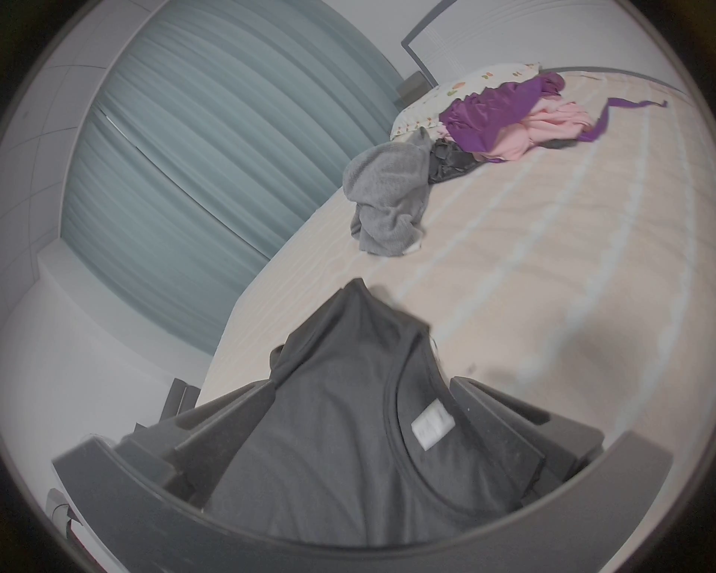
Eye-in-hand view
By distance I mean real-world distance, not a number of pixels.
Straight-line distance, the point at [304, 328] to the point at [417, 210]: 248 mm.
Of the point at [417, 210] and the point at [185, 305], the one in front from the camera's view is the point at [417, 210].
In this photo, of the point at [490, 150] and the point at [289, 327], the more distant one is the point at [289, 327].
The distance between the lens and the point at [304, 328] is 260 mm.
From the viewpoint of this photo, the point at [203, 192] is 1097 mm away.
